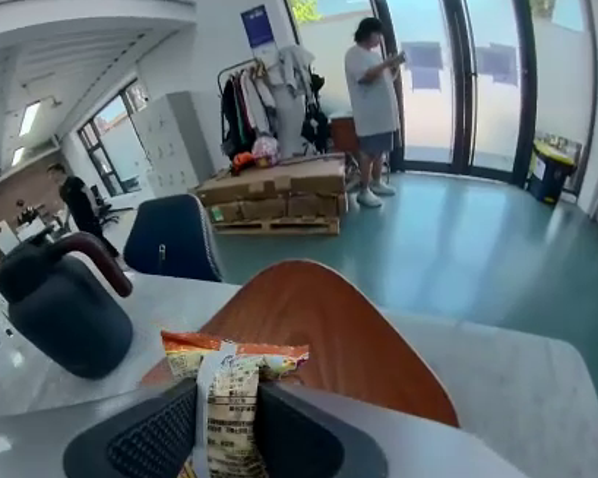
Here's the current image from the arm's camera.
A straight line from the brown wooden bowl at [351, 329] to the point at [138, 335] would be 0.32 m long.
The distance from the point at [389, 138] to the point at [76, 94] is 5.05 m.
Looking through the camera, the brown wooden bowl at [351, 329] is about 0.22 m away.
